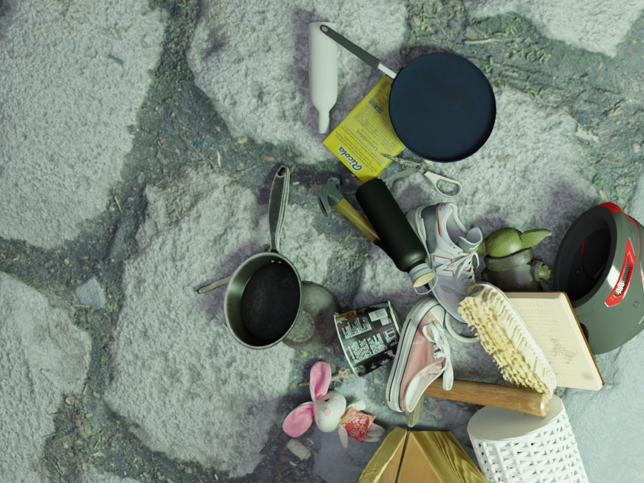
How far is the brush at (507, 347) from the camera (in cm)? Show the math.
Opposite edges: (470, 286), (548, 398)
True span across the view: about 24.5 cm
Apparent span = sqrt((548 - 470)^2 + (398 - 286)^2) = 136 px
Focal length: about 620 px
Distance = focal length * true span / apparent span = 620 * 24.5 / 136 = 111.7 cm
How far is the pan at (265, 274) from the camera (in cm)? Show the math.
Opposite edges: (280, 167), (280, 342)
True span across the view: about 33.8 cm
Apparent span = 342 - 167 = 175 px
Distance = focal length * true span / apparent span = 620 * 33.8 / 175 = 119.7 cm
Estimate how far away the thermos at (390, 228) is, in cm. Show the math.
Opposite edges: (364, 182), (430, 290)
True span across the view: about 22.8 cm
Apparent span = sqrt((430 - 364)^2 + (290 - 182)^2) = 127 px
Distance = focal length * true span / apparent span = 620 * 22.8 / 127 = 111.3 cm
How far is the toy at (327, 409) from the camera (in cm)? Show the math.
Opposite edges: (302, 403), (378, 441)
True span across the view: about 17.0 cm
Apparent span = sqrt((378 - 302)^2 + (441 - 403)^2) = 85 px
Distance = focal length * true span / apparent span = 620 * 17.0 / 85 = 124.0 cm
